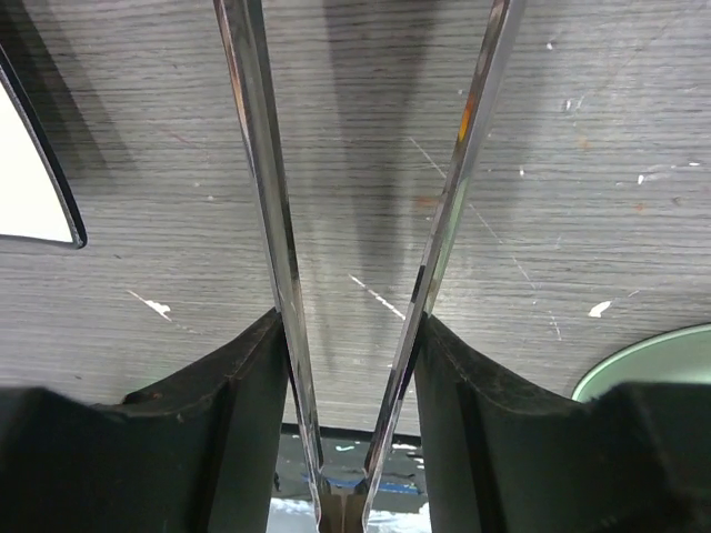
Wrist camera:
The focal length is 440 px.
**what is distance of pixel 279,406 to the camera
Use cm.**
12.0 centimeters

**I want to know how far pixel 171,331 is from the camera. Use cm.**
21.6 centimeters

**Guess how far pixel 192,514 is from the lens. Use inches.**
2.6 inches

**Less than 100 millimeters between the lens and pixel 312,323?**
no

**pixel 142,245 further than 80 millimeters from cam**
yes

